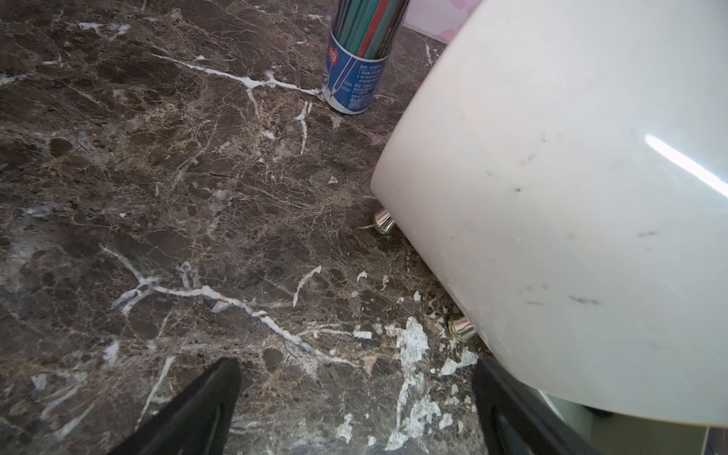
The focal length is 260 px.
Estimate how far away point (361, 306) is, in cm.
24.7
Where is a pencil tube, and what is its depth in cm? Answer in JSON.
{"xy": [352, 74], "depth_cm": 26.4}
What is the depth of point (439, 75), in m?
0.12
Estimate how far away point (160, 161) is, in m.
0.24
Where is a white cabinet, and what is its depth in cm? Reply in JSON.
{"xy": [571, 196], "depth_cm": 9.4}
